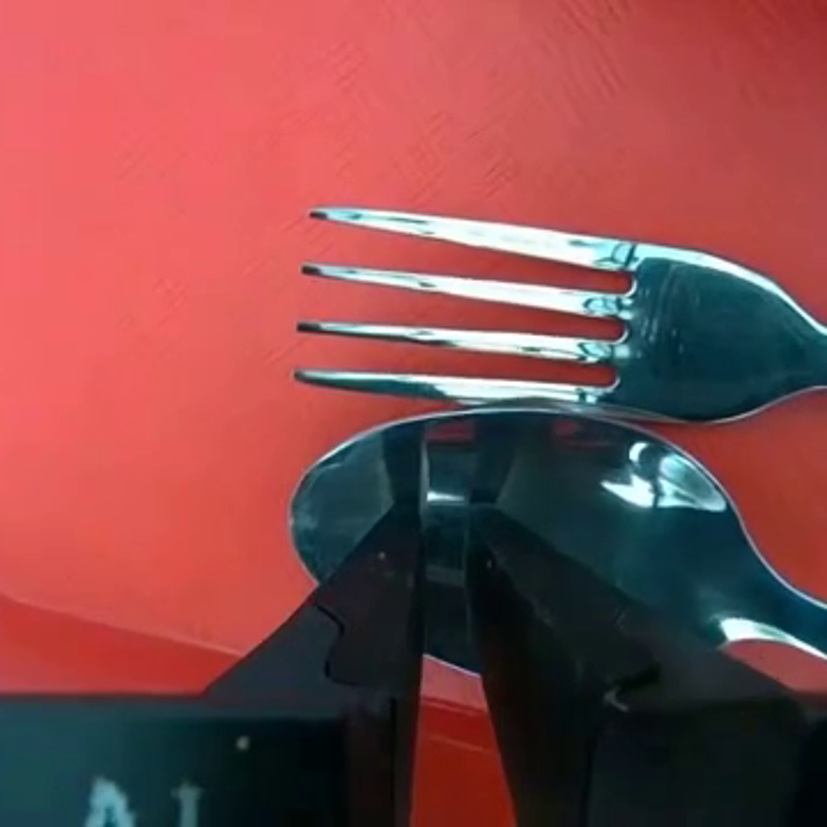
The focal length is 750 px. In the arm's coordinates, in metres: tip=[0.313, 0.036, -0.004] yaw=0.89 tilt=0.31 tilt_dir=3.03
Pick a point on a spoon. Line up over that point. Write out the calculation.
Spoon: pixel (580, 474)
Spot straight below the gripper: (451, 535)
Error right in the picture ≈ 0.020 m
Error up in the picture ≈ 0.011 m
Picture right, in the arm's axes = (cos(yaw), sin(yaw)) = (cos(0.89), sin(0.89)) = (0.629, 0.777)
Picture up, in the arm's axes = (-sin(yaw), cos(yaw)) = (-0.777, 0.629)
Move = error right · picture right + error up · picture up = 0.020 · (0.629, 0.777) + 0.011 · (-0.777, 0.629) = (0.004, 0.022) m
New position = tip + move = (0.313, 0.036) + (0.004, 0.022) = (0.317, 0.058) m
Length of the move = √(0.004² + 0.022²) = 0.022 m
Lined up already (within 0.02 m)? 0.022 ≥ 0.02, so no
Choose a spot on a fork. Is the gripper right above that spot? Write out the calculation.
Fork: pixel (722, 348)
Spot straight below the gripper: (451, 535)
Error right in the picture ≈ 0.038 m
Error up in the picture ≈ 0.029 m
Picture right, in the arm's axes = (cos(yaw), sin(yaw)) = (cos(0.89), sin(0.89)) = (0.629, 0.777)
Picture up, in the arm's axes = (-sin(yaw), cos(yaw)) = (-0.777, 0.629)
Move = error right · picture right + error up · picture up = 0.038 · (0.629, 0.777) + 0.029 · (-0.777, 0.629) = (0.001, 0.048) m
New position = tip + move = (0.313, 0.036) + (0.001, 0.048) = (0.314, 0.084) m
Length of the move = √(0.001² + 0.048²) = 0.048 m
Lined up (within 0.02 m)? 0.048 ≥ 0.02, so no
